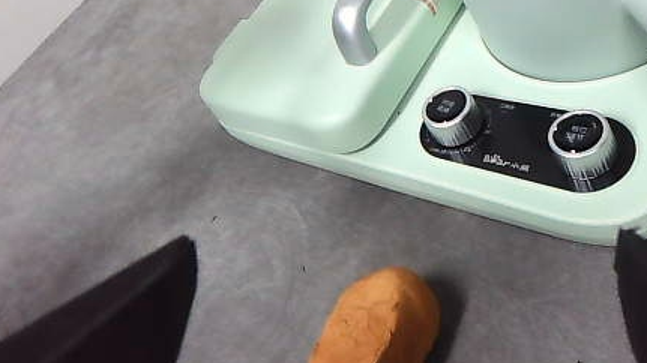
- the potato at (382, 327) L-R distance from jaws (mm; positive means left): 13
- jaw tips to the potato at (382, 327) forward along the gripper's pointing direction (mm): 193
